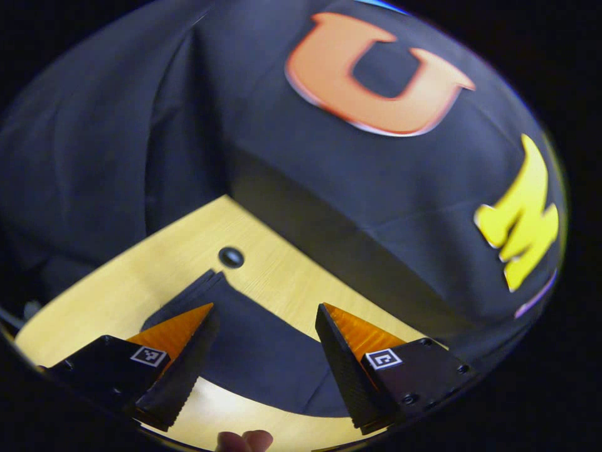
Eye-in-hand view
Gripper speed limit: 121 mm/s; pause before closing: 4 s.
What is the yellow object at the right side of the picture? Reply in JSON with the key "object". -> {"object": "letter M"}
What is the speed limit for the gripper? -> 121 mm/s
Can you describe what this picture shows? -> A gripper with two black and orange jaws is held over a piece of dark fabric on a pale wooden table, with dark cloth hung behind it carrying colourful letters.
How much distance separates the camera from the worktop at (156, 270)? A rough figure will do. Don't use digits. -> ten inches
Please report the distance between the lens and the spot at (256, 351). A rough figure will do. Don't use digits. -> ten inches
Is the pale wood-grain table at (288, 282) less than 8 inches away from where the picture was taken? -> no
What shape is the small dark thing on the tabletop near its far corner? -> Round
